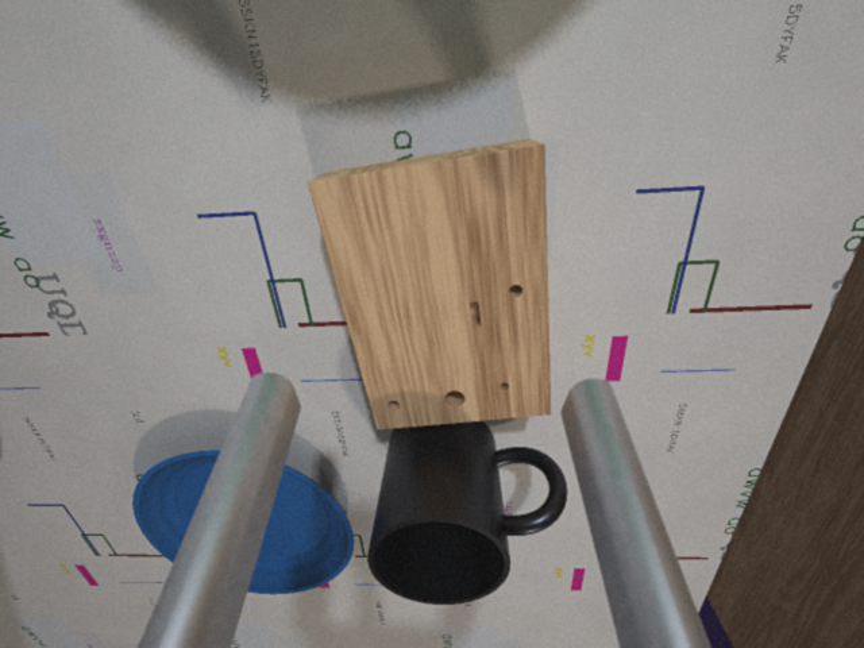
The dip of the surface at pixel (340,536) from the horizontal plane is 39 degrees.
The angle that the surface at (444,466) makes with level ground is 90 degrees.
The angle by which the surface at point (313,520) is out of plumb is 90 degrees.
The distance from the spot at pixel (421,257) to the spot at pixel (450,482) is 12 cm.
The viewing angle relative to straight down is 28 degrees.
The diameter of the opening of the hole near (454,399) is 1 cm.
